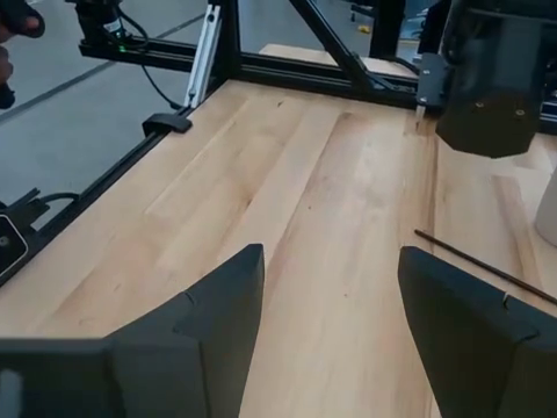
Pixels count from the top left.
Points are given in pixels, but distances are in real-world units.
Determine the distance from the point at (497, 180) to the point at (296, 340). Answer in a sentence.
The straight-line distance between the point at (497, 180) and the point at (296, 340) is 309 mm.
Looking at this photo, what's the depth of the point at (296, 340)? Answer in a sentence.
The point at (296, 340) has a depth from the camera of 274 mm.
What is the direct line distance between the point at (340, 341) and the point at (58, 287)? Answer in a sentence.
A straight line from the point at (340, 341) to the point at (58, 287) would be 228 mm long.
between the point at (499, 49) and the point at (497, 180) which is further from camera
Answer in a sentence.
Given the point at (499, 49) and the point at (497, 180), the farther one from the lens is the point at (497, 180).
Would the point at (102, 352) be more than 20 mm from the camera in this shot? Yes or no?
Yes
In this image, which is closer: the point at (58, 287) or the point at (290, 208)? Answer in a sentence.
Comparing the point at (58, 287) and the point at (290, 208), the smaller distance from the camera belongs to the point at (58, 287).
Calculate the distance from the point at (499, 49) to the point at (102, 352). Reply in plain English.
Straight-line distance, the point at (499, 49) to the point at (102, 352): 261 mm.
